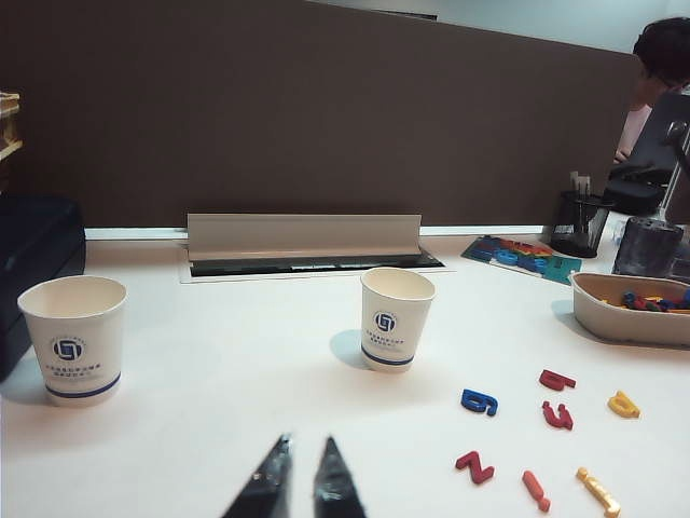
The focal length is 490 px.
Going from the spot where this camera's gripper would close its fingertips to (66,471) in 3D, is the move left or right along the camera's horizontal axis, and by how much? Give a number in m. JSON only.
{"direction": "left", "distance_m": 0.185}

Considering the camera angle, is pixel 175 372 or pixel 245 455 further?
pixel 175 372

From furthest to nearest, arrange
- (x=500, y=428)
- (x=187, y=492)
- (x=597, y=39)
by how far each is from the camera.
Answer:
(x=597, y=39)
(x=500, y=428)
(x=187, y=492)

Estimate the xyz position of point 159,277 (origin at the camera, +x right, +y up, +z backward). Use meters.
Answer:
(-0.243, -0.022, -0.611)

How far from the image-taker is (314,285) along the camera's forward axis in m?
0.640

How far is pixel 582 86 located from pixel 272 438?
793 mm

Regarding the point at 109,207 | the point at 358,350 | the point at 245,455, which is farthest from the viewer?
the point at 109,207

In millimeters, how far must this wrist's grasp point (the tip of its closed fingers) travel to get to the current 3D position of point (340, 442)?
306

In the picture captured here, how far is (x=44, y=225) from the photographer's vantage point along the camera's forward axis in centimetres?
48.7

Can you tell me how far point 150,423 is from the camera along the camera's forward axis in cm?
37.9

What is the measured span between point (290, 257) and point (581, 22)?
2.253m

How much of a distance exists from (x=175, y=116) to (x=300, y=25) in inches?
8.15

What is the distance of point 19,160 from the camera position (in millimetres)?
617

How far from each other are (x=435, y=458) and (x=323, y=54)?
0.547 meters

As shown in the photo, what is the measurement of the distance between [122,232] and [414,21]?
518 mm

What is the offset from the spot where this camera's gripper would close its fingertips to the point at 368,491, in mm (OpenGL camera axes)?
(19, -123, -248)

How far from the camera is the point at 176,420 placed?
0.386 m

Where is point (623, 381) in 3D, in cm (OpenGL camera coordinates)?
(27.9, -12.6, -51.0)

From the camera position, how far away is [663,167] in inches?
57.34

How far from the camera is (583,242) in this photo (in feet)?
2.858

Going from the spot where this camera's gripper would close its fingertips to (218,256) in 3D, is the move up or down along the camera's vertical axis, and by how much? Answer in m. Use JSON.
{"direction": "up", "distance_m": 0.043}

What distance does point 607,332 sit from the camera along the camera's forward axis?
0.584 m

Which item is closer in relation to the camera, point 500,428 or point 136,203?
point 500,428

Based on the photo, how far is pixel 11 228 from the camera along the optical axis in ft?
1.541

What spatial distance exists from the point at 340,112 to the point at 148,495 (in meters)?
0.564

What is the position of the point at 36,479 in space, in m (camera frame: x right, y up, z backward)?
(-0.209, -0.144, -0.320)

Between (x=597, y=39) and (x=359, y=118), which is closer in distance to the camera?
(x=359, y=118)
